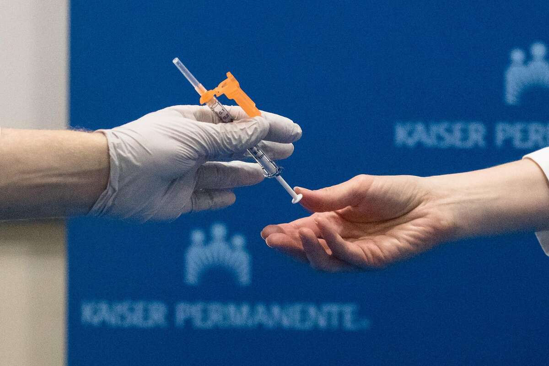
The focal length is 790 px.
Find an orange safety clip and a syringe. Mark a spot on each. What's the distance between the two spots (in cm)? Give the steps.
Orange safety clip: at (232, 94), depth: about 62.7 cm
Syringe: at (227, 118), depth: about 67.3 cm
Difference across the image: about 1.7 cm
Depth difference = 67.3 - 62.7 = 4.6 cm
Distance = sqrt(difference across the image^2 + depth difference^2) = sqrt(1.7^2 + 4.6^2) = 4.9 cm
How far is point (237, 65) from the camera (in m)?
0.869
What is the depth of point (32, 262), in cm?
92.3
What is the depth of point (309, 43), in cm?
86.8
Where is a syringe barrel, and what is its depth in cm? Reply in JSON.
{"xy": [253, 151], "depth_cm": 66.2}
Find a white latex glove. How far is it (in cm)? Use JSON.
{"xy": [186, 161], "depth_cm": 63.6}
